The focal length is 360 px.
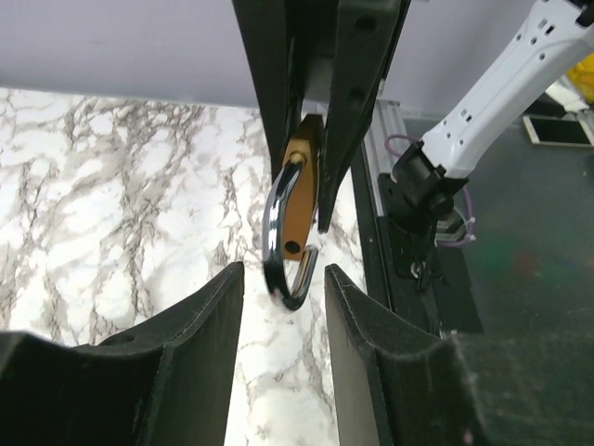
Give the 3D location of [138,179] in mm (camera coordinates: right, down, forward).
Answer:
(-252, -75, 567)

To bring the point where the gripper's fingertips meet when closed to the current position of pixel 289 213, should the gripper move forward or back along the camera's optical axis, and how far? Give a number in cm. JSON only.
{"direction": "forward", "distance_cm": 3.1}

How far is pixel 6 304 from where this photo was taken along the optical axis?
43.7cm

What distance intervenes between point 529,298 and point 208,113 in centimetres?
61.8

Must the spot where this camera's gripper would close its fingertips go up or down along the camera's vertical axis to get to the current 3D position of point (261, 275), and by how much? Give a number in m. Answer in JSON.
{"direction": "down", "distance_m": 0.048}

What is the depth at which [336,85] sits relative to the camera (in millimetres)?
155

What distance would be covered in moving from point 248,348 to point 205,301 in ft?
1.207

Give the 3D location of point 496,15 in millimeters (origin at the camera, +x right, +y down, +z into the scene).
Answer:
(331, -356, 604)

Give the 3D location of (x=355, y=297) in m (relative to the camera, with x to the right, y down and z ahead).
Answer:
(0.016, 0.020, 0.106)

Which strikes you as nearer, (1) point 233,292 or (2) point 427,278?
(1) point 233,292

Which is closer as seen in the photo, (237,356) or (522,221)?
(237,356)

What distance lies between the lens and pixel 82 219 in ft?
1.689

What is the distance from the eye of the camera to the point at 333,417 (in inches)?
16.37

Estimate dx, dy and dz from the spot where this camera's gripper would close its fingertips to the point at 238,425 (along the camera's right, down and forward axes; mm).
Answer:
(-61, 199, 249)

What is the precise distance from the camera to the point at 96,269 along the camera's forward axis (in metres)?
0.476

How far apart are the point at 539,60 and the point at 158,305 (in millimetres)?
501

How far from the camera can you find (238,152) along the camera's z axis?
62.7cm

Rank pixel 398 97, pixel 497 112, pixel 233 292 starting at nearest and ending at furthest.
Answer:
1. pixel 233 292
2. pixel 497 112
3. pixel 398 97

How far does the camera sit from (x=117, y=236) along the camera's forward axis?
1.664 feet

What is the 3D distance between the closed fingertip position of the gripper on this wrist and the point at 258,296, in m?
0.348

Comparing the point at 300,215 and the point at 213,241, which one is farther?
the point at 213,241

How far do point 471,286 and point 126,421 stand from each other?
0.559m

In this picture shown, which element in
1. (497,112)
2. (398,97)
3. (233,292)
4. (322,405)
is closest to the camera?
(233,292)

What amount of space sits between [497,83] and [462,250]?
0.271 metres

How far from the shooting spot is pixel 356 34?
13.6 centimetres

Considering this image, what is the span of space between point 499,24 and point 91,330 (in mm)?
780

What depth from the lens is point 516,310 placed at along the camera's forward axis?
1.717 ft
